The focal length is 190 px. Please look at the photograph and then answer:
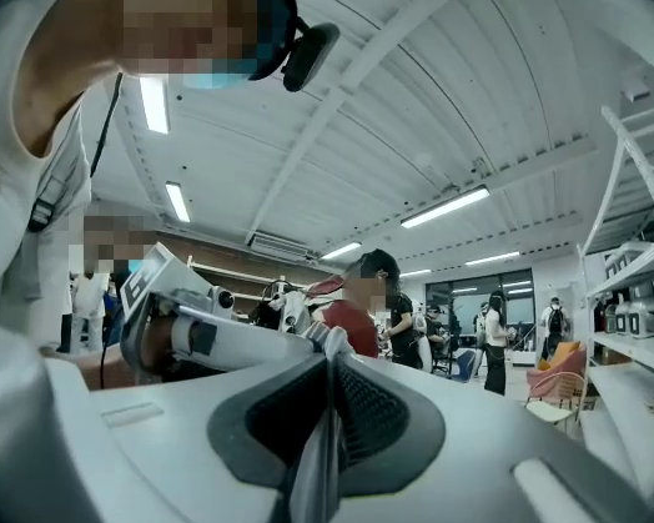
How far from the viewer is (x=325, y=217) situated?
10.917ft

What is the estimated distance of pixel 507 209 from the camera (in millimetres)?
2182

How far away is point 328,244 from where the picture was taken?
14.658 feet

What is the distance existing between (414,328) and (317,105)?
2.301 metres

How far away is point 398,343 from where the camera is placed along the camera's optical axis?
1.732 metres

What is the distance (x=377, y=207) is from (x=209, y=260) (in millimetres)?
3825

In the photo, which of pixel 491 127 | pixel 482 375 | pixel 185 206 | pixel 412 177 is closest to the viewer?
pixel 491 127

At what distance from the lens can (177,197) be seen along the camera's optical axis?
218.9 centimetres

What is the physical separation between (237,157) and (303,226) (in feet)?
6.222

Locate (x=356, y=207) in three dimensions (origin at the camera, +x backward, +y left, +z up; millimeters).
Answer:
(-2902, -461, 853)

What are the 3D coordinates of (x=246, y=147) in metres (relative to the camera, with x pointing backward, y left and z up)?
(-1.888, 0.929, 1.296)

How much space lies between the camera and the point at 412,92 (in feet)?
3.717

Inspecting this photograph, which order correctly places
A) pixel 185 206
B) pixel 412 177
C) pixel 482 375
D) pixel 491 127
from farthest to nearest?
pixel 482 375, pixel 185 206, pixel 412 177, pixel 491 127

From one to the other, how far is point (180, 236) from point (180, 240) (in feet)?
0.292

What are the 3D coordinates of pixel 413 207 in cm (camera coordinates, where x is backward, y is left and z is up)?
(-268.4, -133.2, 83.2)

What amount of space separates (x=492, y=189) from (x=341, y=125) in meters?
1.855

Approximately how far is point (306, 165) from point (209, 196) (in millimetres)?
1883

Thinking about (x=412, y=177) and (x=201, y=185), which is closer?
(x=412, y=177)

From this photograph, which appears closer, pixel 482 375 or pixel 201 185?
pixel 201 185

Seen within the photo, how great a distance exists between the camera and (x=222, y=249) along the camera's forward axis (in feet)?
13.912

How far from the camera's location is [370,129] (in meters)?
1.564

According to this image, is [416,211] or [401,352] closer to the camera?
[401,352]

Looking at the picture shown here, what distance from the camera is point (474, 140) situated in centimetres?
136.7
